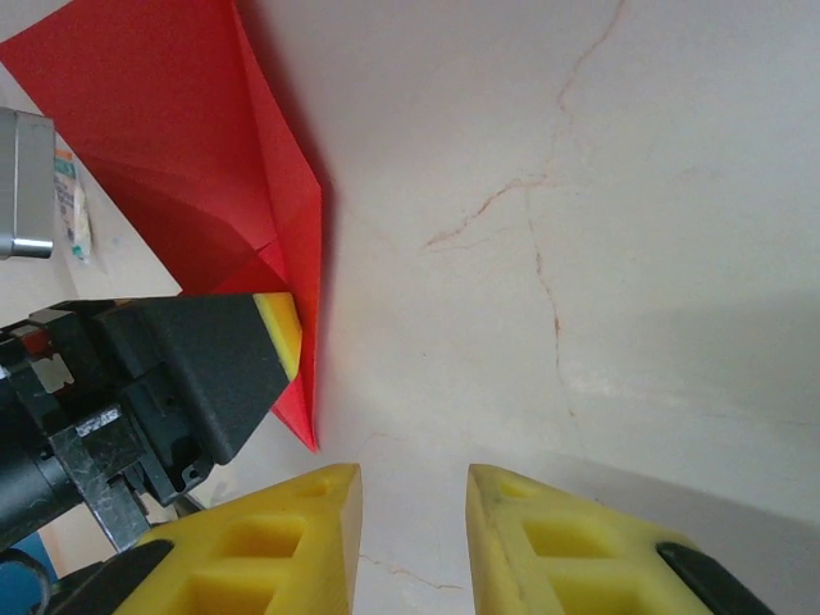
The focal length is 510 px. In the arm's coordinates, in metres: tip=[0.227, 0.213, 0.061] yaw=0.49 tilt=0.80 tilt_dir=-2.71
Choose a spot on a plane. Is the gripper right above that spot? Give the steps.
Plane: pixel (192, 141)
Going straight down, the gripper lands at: (560, 383)
Gap right in the picture ~ -0.154 m
Gap up in the picture ~ 0.048 m
Picture right, in the arm's axes = (cos(yaw), sin(yaw)) = (cos(0.49), sin(0.49)) = (0.882, 0.471)
Picture up, in the arm's axes = (-sin(yaw), cos(yaw)) = (-0.471, 0.882)
Move = gap right * picture right + gap up * picture up = -0.154 * (0.882, 0.471) + 0.048 * (-0.471, 0.882) = (-0.158, -0.030) m
Goal = tip + move = (0.227, 0.213) + (-0.158, -0.030) = (0.069, 0.183) m
Distance to move = sqrt((-0.158)**2 + (-0.030)**2) = 0.161 m
Lined up (within 0.02 m)? 0.161 >= 0.02, so no
